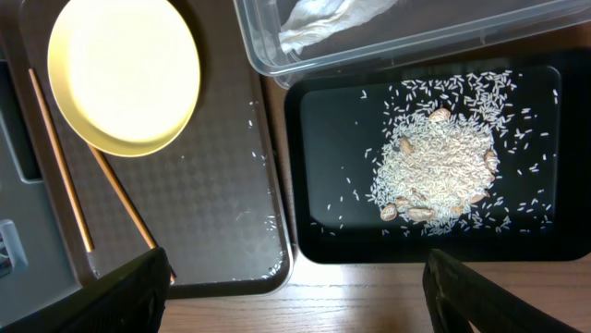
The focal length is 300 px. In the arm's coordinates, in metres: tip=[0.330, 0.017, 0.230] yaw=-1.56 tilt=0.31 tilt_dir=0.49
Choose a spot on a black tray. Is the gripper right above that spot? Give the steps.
Black tray: pixel (329, 141)
Spot straight below the gripper: (326, 164)
Error right in the image ≈ 0.002 m
Error up in the image ≈ 0.025 m
Image right, in the arm's axes = (cos(yaw), sin(yaw)) = (cos(-1.56), sin(-1.56)) = (0.011, -1.000)
Image up, in the arm's axes = (-sin(yaw), cos(yaw)) = (1.000, 0.011)
Move = error right × image right + error up × image up = 0.002 × (0.011, -1.000) + 0.025 × (1.000, 0.011) = (0.025, -0.002) m
Goal = tip + move = (0.330, 0.017) + (0.025, -0.002) = (0.355, 0.015) m
Length of the move = √(0.025² + (-0.002)²) = 0.025 m
Lined up (within 0.02 m)? 0.025 ≥ 0.02, so no
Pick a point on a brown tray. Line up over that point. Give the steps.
Brown tray: pixel (201, 189)
Spot straight below the gripper: (326, 164)
Error right in the image ≈ -0.148 m
Error up in the image ≈ -0.033 m
Image right, in the arm's axes = (cos(yaw), sin(yaw)) = (cos(-1.56), sin(-1.56)) = (0.011, -1.000)
Image up, in the arm's axes = (-sin(yaw), cos(yaw)) = (1.000, 0.011)
Move = error right × image right + error up × image up = -0.148 × (0.011, -1.000) + (-0.033) × (1.000, 0.011) = (-0.035, 0.148) m
Goal = tip + move = (0.330, 0.017) + (-0.035, 0.148) = (0.295, 0.165) m
Length of the move = √((-0.035)² + 0.148²) = 0.152 m
Lined up to begin with (within 0.02 m)? 0.152 ≥ 0.02, so no
